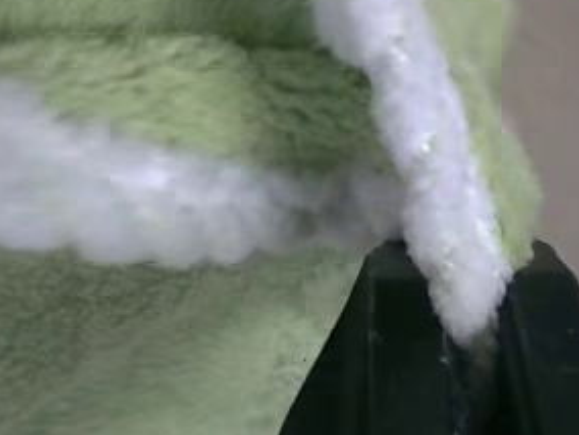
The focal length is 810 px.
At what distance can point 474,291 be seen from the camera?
7.3 centimetres

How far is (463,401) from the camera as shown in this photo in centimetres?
7.0

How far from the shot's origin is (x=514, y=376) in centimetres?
6.7

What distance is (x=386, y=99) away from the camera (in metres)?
0.08

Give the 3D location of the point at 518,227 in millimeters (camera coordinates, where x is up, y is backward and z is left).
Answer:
(-1, -78, -23)

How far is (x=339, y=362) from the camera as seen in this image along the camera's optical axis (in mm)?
71

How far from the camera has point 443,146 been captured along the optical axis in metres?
0.08

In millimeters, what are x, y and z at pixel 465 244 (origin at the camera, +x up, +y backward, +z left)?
(-2, -74, -17)

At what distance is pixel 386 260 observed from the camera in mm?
77

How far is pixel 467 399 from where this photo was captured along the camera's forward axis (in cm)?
7.1

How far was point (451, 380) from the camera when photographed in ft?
0.22
